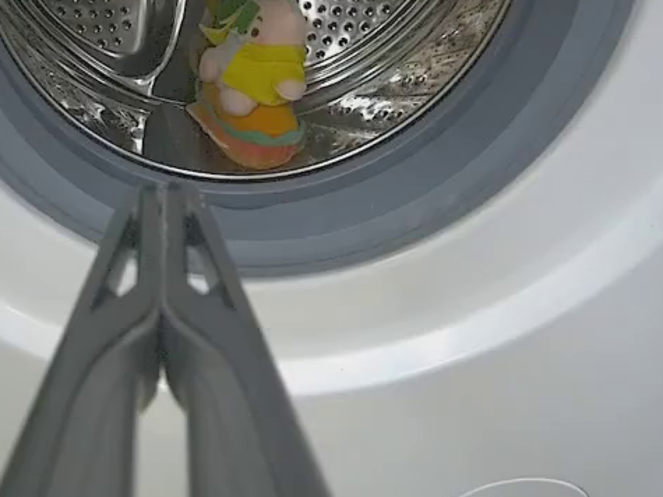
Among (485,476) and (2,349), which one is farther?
(485,476)

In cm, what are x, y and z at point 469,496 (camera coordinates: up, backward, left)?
(-17.6, -53.8, -9.3)

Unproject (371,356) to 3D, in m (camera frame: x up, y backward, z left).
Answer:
(-0.068, -0.452, -0.022)

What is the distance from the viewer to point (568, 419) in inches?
19.48

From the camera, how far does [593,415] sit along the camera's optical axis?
0.494 meters

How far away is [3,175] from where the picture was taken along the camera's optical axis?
33.9 centimetres

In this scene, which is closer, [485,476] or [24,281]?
[24,281]

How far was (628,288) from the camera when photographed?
423 mm

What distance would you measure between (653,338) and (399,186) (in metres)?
0.176

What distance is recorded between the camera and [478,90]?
1.319 ft

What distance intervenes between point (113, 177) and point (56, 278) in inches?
2.83

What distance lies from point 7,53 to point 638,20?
327 mm

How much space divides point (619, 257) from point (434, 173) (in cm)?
11.0

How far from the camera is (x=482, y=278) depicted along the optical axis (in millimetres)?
435

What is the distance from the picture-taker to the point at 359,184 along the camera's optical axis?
0.432 metres

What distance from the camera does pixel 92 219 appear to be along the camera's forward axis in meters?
0.366
